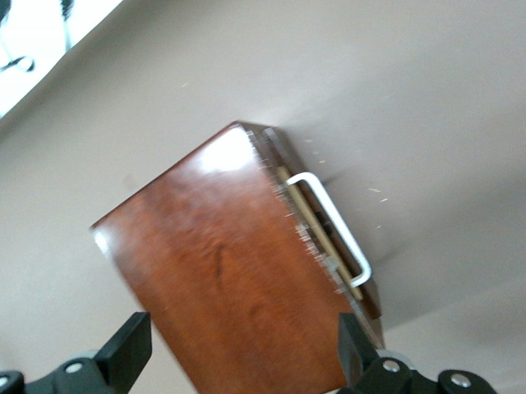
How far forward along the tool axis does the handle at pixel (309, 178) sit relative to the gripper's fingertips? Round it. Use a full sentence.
The fingertips would come level with the handle at pixel (309, 178) after a forward move of 10in.
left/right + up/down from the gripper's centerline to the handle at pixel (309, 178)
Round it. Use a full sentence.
For the TCP to aim directly at the handle at pixel (309, 178), the required in-plane correction is 3in right and 3in up.
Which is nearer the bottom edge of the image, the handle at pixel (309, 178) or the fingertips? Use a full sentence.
The fingertips are closer to the bottom edge than the handle at pixel (309, 178).
